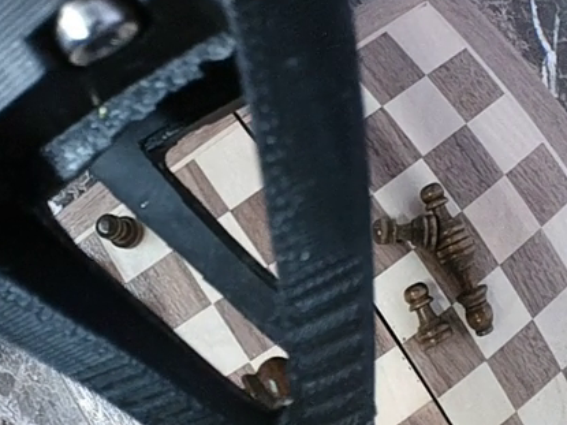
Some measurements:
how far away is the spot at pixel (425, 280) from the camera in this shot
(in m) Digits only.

0.201

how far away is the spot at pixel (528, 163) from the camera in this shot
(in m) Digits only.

0.210

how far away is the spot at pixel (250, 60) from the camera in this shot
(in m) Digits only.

0.038

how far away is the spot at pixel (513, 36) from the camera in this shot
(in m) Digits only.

0.250

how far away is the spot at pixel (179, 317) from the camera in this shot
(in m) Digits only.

0.204

